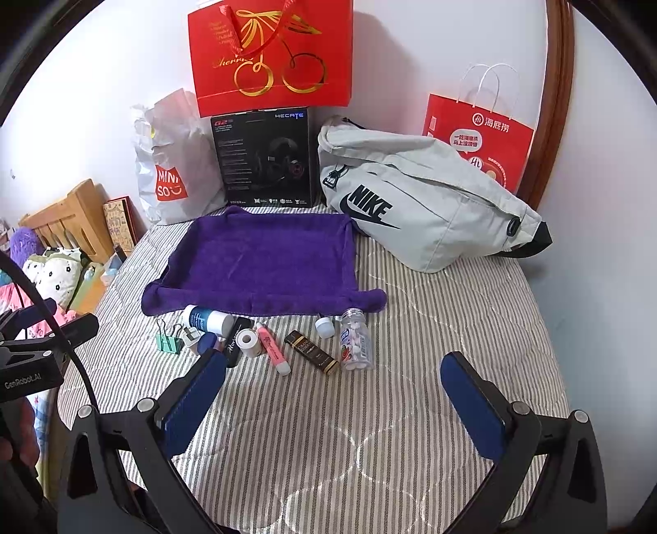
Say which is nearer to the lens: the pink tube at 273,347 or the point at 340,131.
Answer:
pink tube at 273,347
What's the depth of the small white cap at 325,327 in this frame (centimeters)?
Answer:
33.6
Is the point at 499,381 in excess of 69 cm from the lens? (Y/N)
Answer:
N
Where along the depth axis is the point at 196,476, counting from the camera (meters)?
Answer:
0.201
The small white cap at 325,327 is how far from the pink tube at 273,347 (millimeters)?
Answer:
75
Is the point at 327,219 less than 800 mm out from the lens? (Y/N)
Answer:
Y
